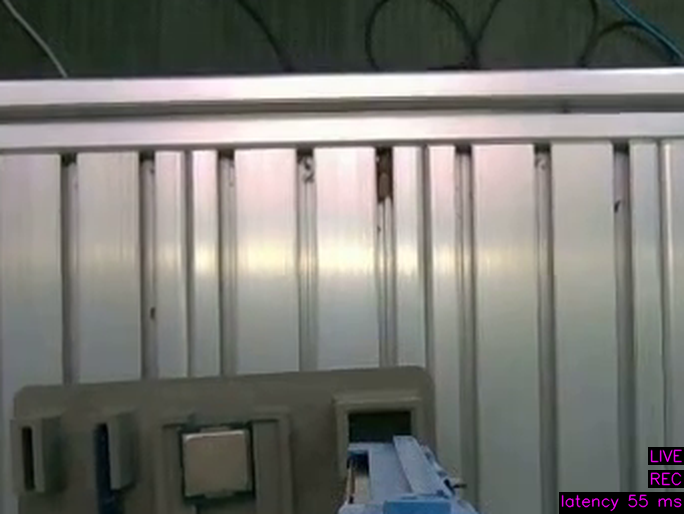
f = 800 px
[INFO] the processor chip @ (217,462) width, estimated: 33 mm
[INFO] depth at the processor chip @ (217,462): 382 mm
